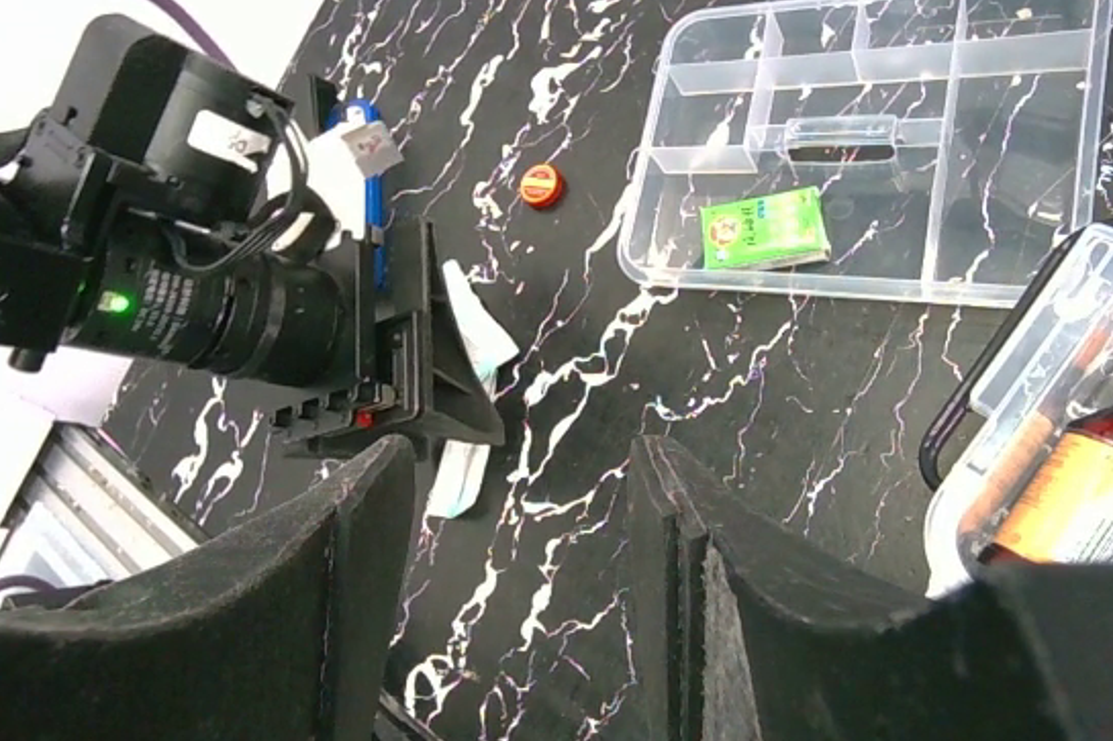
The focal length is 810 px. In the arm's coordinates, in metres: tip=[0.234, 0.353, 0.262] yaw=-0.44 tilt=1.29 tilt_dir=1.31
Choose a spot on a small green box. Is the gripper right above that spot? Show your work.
Small green box: pixel (762, 231)
Going straight down, the gripper lands at: (817, 570)
Error right in the image ≈ -0.001 m
Error up in the image ≈ 0.153 m
Image right, in the arm's axes = (cos(yaw), sin(yaw)) = (cos(-0.44), sin(-0.44)) = (0.905, -0.426)
Image up, in the arm's axes = (-sin(yaw), cos(yaw)) = (0.426, 0.905)
Move = error right × image right + error up × image up = -0.001 × (0.905, -0.426) + 0.153 × (0.426, 0.905) = (0.064, 0.139) m
New position = tip + move = (0.234, 0.353) + (0.064, 0.139) = (0.298, 0.492) m
Length of the move = √(0.064² + 0.139²) = 0.153 m
Lined up (within 0.02 m)? 0.153 ≥ 0.02, so no
